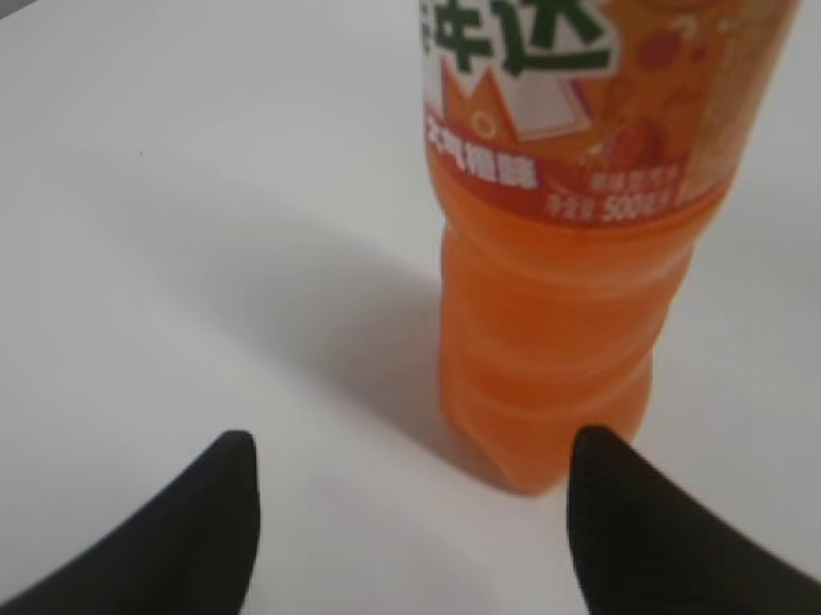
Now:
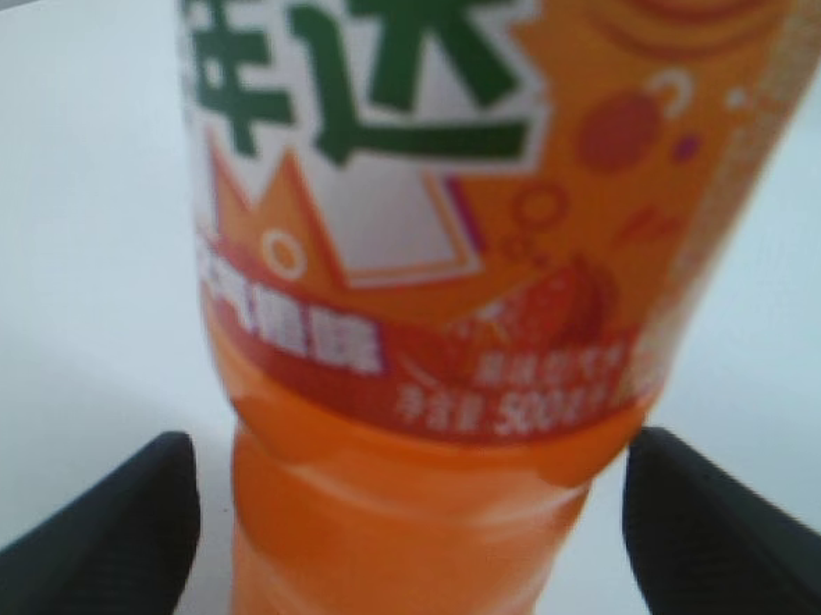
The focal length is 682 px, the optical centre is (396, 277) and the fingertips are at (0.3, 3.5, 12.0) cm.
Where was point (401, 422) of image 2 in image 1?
[549, 216]
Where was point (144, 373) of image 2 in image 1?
[363, 219]
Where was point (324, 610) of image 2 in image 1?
[501, 346]
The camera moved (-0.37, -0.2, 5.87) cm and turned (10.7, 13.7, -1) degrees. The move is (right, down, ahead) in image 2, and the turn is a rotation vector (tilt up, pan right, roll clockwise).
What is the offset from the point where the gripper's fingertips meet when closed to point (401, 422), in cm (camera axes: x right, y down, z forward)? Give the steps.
In image 1: (549, 216)
Lens distortion: small
With the camera's turn undone = (549, 216) rotated by (-10.7, -13.7, 1) degrees = (383, 345)
Disparity in y = 345 - 422 = -77 px
Pixels from centre = 345 - 277 = 68 px
Depth = (focal length · move down - pixels from centre · move ahead) / disparity = (682 · (-0.2) - 68 · 5.87) / (-77) = (-136.4 - 399.16) / (-77) = -535.56 / (-77) = 7.0 cm
Right of the camera = (x - centre x) · depth / focal length = (401 - 396) · 7.0 / 682 = 0.1 cm
Down from the camera = (y - centre y) · depth / focal length = (422 - 277) · 7.0 / 682 = 1.5 cm
Offset = (right, down, depth) - fingertips = (0.1, 1.5, 7.0) - (0.3, 3.5, 12.0) = (-0.2, -2.0, -5.0) cm
Is that point where the fingertips would close? no
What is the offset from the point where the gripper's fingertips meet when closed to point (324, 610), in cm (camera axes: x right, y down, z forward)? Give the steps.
In image 1: (501, 346)
Lens distortion: small
With the camera's turn undone = (501, 346) rotated by (-10.7, -13.7, 1) degrees = (335, 479)
Disparity in y = 479 - 610 = -131 px
Pixels from centre = 479 - 277 = 202 px
Depth = (focal length · move down - pixels from centre · move ahead) / disparity = (682 · (-0.2) - 202 · 5.87) / (-131) = (-136.4 - 1185.74) / (-131) = -1322.14 / (-131) = 10.1 cm
Right of the camera = (x - centre x) · depth / focal length = (324 - 396) · 10.1 / 682 = -1.1 cm
Down from the camera = (y - centre y) · depth / focal length = (610 - 277) · 10.1 / 682 = 4.9 cm
Offset = (right, down, depth) - fingertips = (-1.1, 4.9, 10.1) - (0.3, 3.5, 12.0) = (-1.4, 1.4, -1.9) cm
Is that point where the fingertips would close? yes
